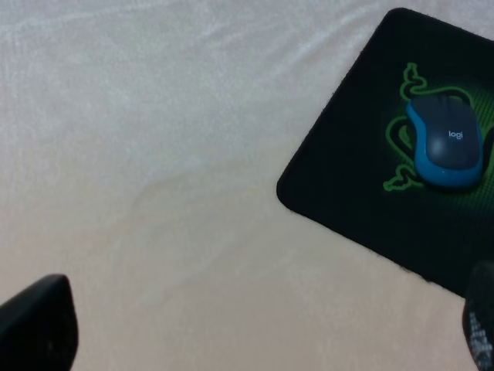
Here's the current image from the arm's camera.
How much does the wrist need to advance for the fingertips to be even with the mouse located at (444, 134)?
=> 25.7 cm
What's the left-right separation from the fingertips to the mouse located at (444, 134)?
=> right: 15.2 cm
